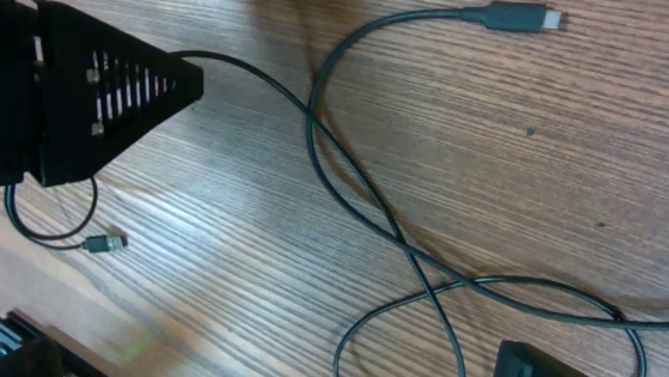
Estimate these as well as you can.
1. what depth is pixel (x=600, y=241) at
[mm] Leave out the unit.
229
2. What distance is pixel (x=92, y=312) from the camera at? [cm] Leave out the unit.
41.0
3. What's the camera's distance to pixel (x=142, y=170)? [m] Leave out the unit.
0.333
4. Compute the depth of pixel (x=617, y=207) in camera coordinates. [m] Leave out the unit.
0.223
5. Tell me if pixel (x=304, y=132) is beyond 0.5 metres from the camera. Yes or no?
no
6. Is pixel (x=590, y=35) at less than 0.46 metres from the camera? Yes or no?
yes
